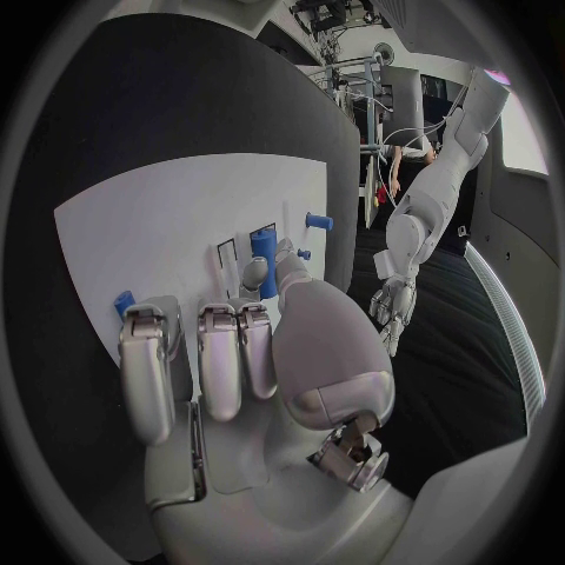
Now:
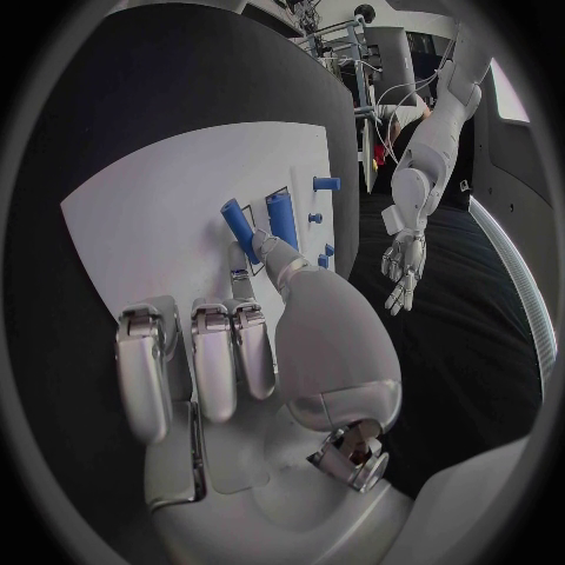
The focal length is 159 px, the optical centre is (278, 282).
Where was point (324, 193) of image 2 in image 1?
[316, 230]
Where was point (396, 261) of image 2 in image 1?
[384, 305]
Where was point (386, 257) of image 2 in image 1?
[375, 299]
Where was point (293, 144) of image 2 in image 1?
[290, 178]
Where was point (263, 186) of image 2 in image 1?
[253, 218]
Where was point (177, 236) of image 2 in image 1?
[164, 256]
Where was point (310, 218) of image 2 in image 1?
[299, 253]
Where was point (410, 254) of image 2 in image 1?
[399, 300]
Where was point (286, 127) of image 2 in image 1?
[285, 161]
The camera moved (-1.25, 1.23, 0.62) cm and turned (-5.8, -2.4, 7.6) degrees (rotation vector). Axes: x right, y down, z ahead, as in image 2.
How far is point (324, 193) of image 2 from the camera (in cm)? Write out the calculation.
Match in image 1: (316, 230)
Lens distortion: too large to triangulate
Depth ≈ 28.7 cm
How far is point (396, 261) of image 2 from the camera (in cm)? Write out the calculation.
Match in image 1: (384, 305)
Lens distortion: too large to triangulate
Depth ≈ 33.2 cm
